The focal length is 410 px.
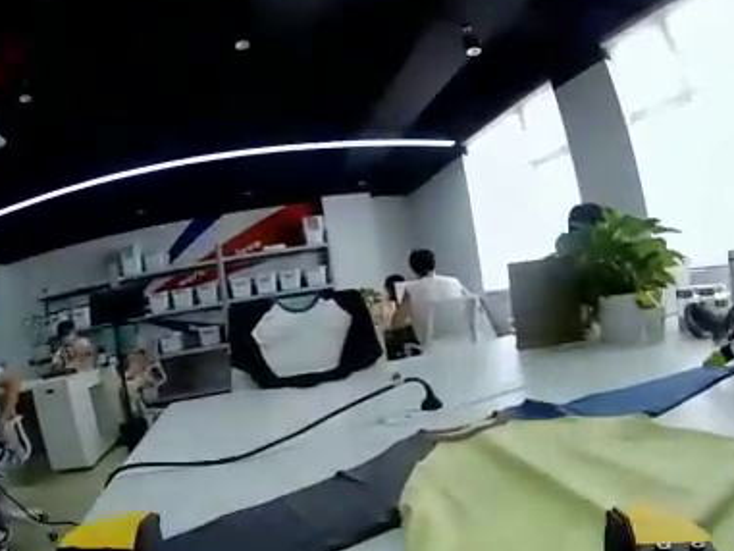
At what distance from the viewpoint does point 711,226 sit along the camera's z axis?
6.022 ft

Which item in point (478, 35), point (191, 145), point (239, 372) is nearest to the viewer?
point (239, 372)

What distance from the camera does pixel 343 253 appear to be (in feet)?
18.077

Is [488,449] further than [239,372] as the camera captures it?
No

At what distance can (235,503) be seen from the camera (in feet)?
1.232

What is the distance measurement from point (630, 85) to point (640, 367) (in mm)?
2634

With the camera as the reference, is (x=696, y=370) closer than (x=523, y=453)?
No

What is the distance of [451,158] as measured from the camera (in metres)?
4.940

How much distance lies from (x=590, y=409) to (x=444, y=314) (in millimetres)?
2520

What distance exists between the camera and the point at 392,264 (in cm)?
560.7

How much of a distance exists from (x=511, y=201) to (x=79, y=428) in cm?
447.0

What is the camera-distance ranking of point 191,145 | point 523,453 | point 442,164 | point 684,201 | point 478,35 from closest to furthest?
point 523,453 < point 684,201 < point 478,35 < point 191,145 < point 442,164

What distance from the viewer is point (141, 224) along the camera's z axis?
16.650ft

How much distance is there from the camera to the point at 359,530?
295 millimetres

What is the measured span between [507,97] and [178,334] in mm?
4739

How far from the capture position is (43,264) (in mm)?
4577

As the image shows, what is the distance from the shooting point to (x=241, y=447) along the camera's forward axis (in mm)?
578

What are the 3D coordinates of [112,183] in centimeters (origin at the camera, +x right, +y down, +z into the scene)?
(-308.3, -122.4, 416.3)

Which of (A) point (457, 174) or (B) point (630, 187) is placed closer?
(B) point (630, 187)

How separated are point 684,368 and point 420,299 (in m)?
2.504

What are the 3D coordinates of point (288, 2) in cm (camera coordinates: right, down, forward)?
(-54.3, -185.4, 224.1)

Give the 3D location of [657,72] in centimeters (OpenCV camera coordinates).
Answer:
(192.2, -149.7, 198.5)

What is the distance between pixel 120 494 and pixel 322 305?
966 millimetres
